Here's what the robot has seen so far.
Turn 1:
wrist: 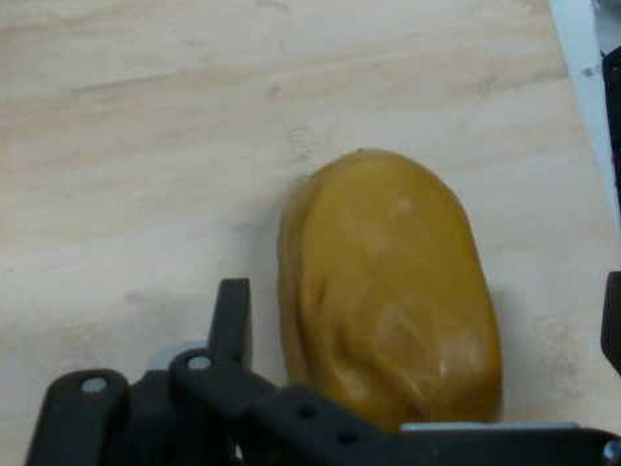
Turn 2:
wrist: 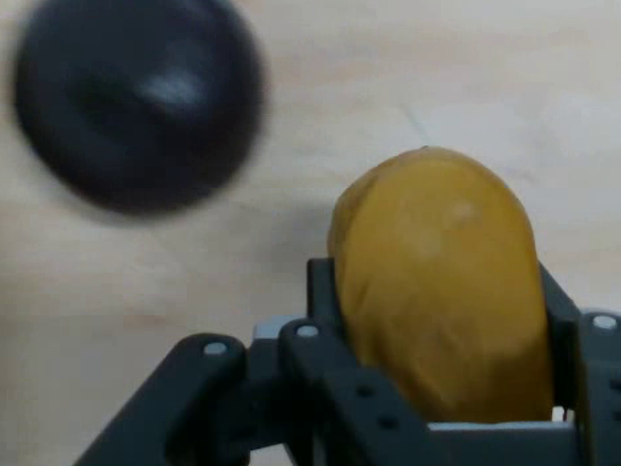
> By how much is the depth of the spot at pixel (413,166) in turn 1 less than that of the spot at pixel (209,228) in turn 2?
7.7 cm
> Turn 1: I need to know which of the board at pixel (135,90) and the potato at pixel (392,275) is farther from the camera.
the board
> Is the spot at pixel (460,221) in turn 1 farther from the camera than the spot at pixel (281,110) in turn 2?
nope
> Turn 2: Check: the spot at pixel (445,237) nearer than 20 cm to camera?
yep
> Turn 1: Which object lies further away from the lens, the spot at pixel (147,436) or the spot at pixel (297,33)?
the spot at pixel (297,33)
